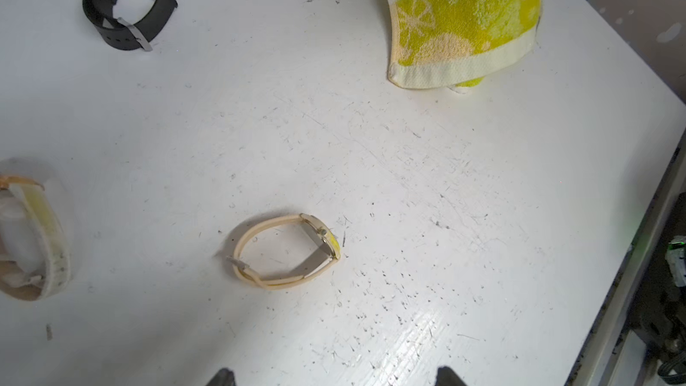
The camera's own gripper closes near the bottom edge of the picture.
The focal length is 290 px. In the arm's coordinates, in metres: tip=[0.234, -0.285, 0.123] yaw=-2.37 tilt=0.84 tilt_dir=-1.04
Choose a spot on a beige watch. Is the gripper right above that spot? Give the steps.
Beige watch: pixel (12, 237)
Spot straight below the gripper: (292, 351)
Gap right in the image ≈ -0.169 m
Gap up in the image ≈ 0.061 m
Image right, in the arm's axes = (cos(yaw), sin(yaw)) = (cos(-2.37), sin(-2.37)) = (-0.717, -0.697)
Image up, in the arm's axes = (-sin(yaw), cos(yaw)) = (0.697, -0.717)
Move = gap right · image right + gap up · image up = -0.169 · (-0.717, -0.697) + 0.061 · (0.697, -0.717) = (0.164, 0.074) m
New position = tip + move = (0.234, -0.285) + (0.164, 0.074) = (0.398, -0.211) m
Distance to move = √(0.164² + 0.074²) = 0.180 m
Lined up (within 0.02 m)? 0.180 ≥ 0.02, so no
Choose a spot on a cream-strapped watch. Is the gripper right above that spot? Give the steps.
Cream-strapped watch: pixel (286, 250)
Spot straight below the gripper: (292, 351)
Gap right in the image ≈ -0.007 m
Gap up in the image ≈ 0.064 m
Image right, in the arm's axes = (cos(yaw), sin(yaw)) = (cos(-2.37), sin(-2.37)) = (-0.717, -0.697)
Image up, in the arm's axes = (-sin(yaw), cos(yaw)) = (0.697, -0.717)
Move = gap right · image right + gap up · image up = -0.007 · (-0.717, -0.697) + 0.064 · (0.697, -0.717) = (0.050, -0.041) m
New position = tip + move = (0.234, -0.285) + (0.050, -0.041) = (0.284, -0.326) m
Distance to move = √(0.050² + (-0.041)²) = 0.065 m
Lined up (within 0.02 m)? 0.065 ≥ 0.02, so no
